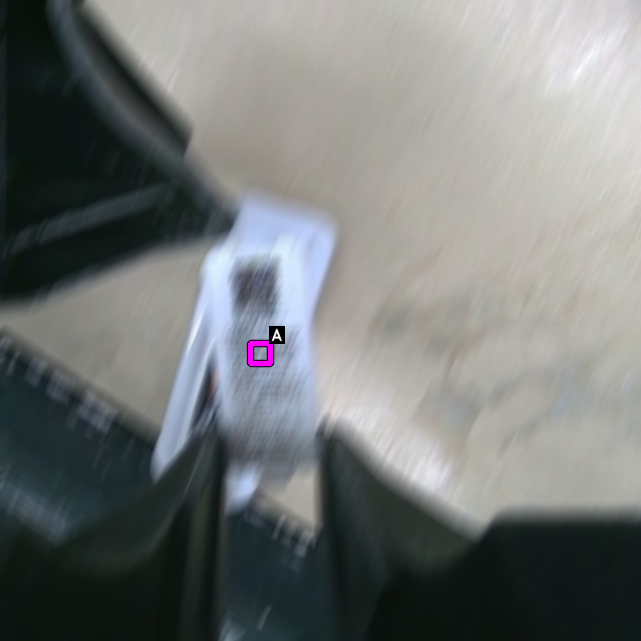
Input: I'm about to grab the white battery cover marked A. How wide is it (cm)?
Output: about 2 centimeters
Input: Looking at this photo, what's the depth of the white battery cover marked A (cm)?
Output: about 14 centimeters
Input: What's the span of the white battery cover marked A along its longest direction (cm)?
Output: about 6 centimeters
